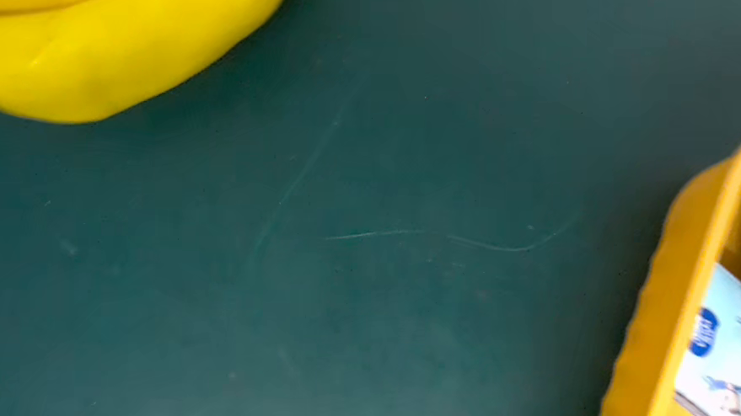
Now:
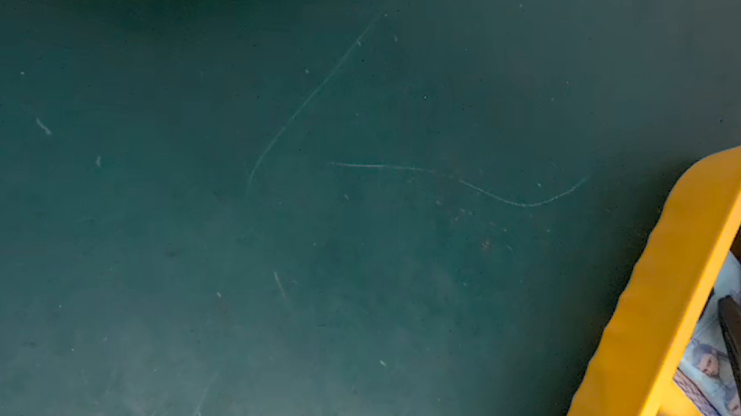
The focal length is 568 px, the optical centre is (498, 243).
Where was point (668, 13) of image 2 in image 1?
[644, 36]
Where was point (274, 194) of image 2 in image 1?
[272, 276]
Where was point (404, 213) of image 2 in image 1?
[396, 276]
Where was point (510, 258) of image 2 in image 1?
[508, 305]
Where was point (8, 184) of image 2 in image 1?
[41, 302]
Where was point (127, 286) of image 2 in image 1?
[149, 379]
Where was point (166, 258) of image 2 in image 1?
[181, 348]
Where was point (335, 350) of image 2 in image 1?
out of view
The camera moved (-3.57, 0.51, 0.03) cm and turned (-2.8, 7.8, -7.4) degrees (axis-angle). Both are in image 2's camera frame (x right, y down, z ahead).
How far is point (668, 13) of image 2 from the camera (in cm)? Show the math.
In image 1: (644, 36)
Lens distortion: small, but non-square pixels can throw off triangulation
Depth by eye ~ 26.2 cm
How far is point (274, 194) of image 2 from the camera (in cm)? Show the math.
In image 1: (272, 276)
Lens distortion: small
With the camera's turn undone = (272, 276) rotated by (2.8, -7.8, 7.4) degrees = (176, 213)
Parallax in x = 176 - 274 = -98 px
Pixels from centre = 176 - 498 = -322 px
Depth = (focal length * move right - pixels from centre * move ahead) / parallax = (568 * (-3.57) - (-322) * 0.03) / (-98) = (-2027.76 - (-9.66)) / (-98) = -2018.1 / (-98) = 20.6 cm
